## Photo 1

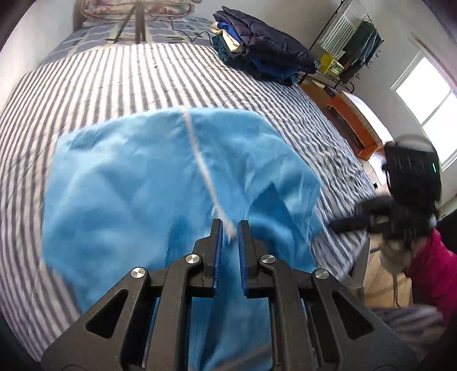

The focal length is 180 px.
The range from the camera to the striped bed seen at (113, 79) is 25.2 cm.
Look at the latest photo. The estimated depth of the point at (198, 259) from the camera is 7.7 cm.
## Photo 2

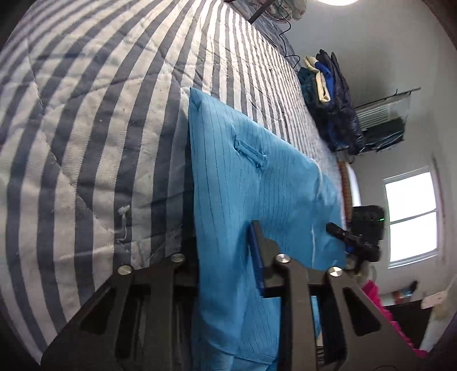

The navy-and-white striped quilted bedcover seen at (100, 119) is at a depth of 7.5 cm.
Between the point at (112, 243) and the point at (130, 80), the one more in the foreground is the point at (112, 243).
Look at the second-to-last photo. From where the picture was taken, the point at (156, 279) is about 6.6 cm away.
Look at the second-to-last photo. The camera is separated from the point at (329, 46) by 137.1 cm.
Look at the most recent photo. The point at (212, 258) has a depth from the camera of 8.5 cm.
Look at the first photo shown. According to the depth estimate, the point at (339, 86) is 218.5 cm from the camera.
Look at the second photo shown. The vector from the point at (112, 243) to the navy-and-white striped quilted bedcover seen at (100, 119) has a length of 6.8 cm.
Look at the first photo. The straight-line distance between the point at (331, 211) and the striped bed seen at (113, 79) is 49.0 cm.
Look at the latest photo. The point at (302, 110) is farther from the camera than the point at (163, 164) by 32.2 cm.
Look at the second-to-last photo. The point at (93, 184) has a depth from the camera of 12.5 cm.
